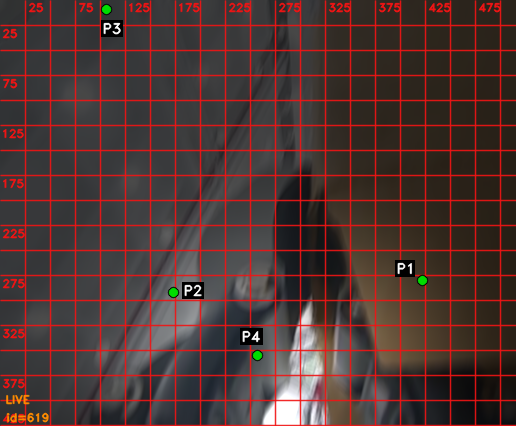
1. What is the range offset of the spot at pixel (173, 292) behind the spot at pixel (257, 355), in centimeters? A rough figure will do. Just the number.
716
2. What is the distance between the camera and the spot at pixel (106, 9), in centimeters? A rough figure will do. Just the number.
532
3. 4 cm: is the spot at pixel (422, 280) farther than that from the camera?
yes
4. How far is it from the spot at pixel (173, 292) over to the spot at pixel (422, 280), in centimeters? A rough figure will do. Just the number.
747
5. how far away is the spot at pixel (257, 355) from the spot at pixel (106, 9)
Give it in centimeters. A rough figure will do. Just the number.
624
